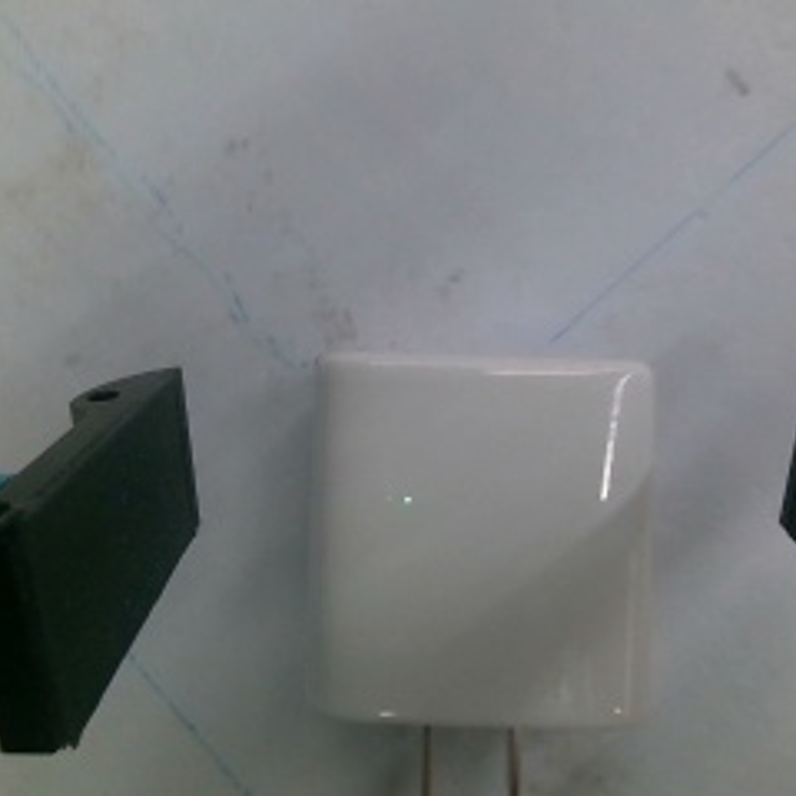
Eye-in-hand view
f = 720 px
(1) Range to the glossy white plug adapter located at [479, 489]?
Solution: Around 101 millimetres.
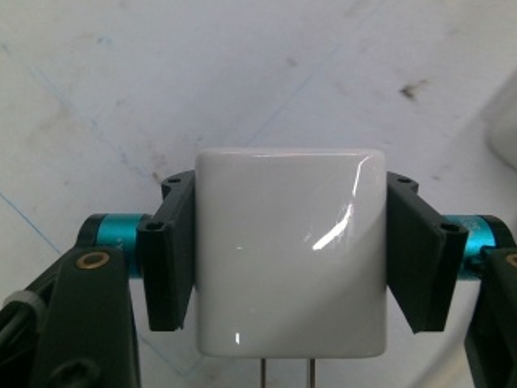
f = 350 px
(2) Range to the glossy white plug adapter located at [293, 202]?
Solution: Around 92 millimetres.
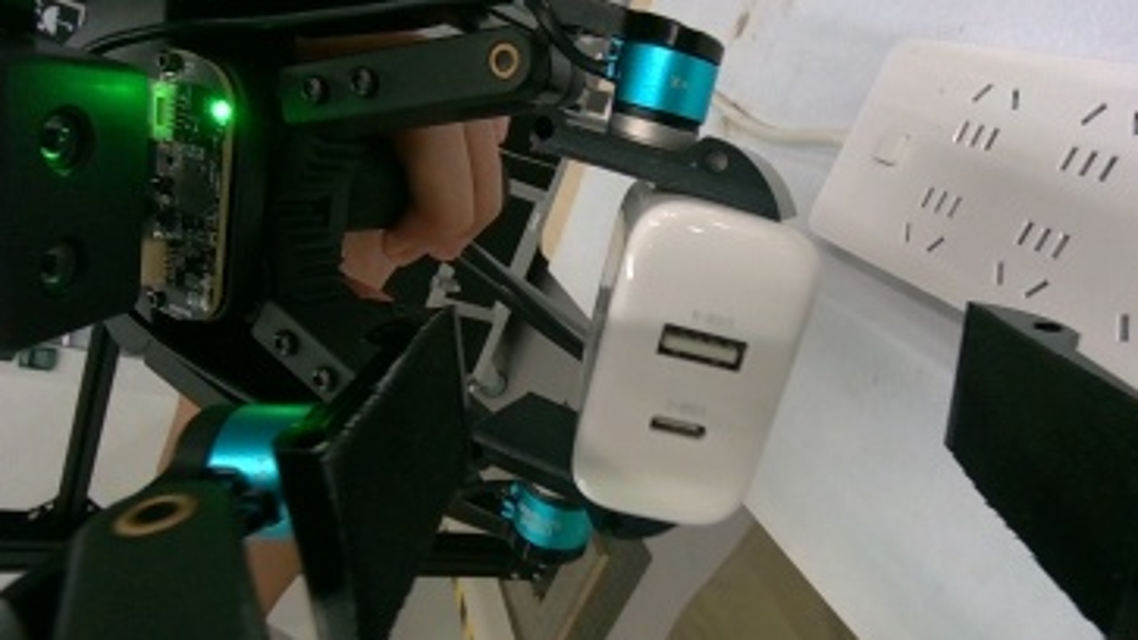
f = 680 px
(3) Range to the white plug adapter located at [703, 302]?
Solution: Around 91 millimetres.
